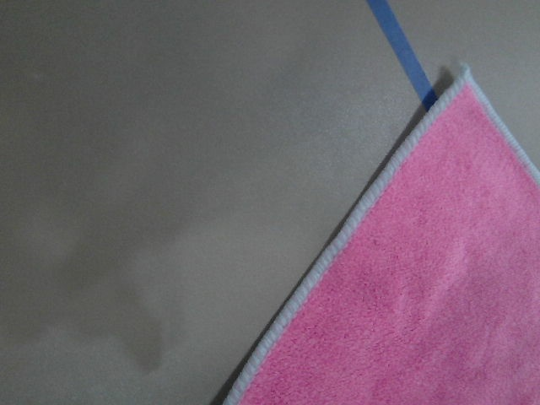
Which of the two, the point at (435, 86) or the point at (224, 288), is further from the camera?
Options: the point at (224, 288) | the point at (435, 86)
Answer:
the point at (435, 86)
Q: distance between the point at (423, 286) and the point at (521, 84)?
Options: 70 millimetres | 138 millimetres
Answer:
138 millimetres
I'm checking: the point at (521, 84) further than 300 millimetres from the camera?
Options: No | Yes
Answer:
No
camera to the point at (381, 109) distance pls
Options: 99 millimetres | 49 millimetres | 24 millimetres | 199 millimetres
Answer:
199 millimetres
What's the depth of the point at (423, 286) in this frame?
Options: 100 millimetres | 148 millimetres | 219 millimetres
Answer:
219 millimetres
